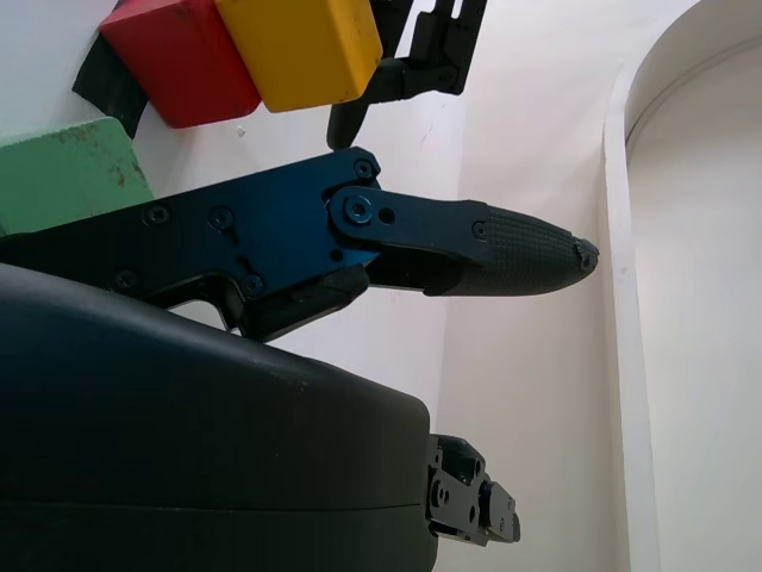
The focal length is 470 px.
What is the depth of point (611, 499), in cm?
57.5
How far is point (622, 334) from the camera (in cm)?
55.3
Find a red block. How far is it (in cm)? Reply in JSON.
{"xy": [175, 47], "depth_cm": 18.0}
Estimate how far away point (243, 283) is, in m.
0.08
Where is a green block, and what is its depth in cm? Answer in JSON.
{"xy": [73, 173], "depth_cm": 12.3}
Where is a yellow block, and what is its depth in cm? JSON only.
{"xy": [311, 53], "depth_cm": 17.8}
